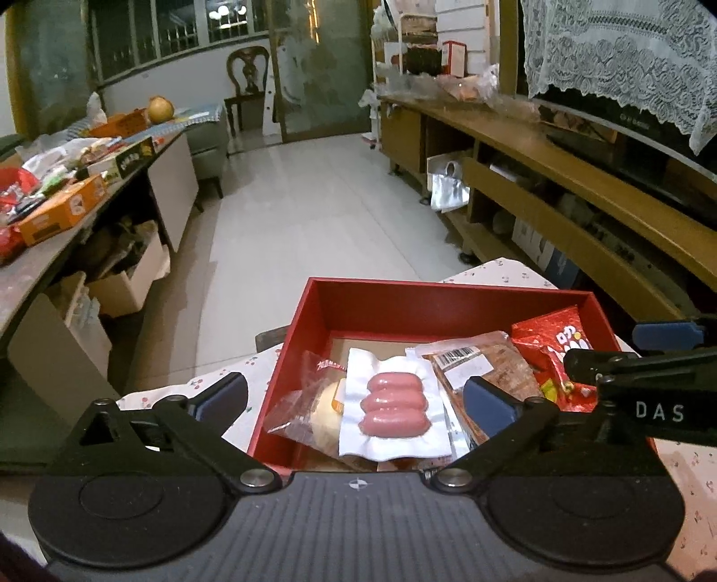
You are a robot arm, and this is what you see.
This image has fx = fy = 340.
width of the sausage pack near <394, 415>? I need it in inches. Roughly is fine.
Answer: 3 in.
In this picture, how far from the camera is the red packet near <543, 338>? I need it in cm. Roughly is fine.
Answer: 23 cm.
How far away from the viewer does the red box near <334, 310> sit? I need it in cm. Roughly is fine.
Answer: 33 cm.
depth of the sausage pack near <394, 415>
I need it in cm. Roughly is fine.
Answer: 21 cm.
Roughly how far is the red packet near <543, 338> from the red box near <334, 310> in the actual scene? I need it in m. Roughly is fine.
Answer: 0.19 m.
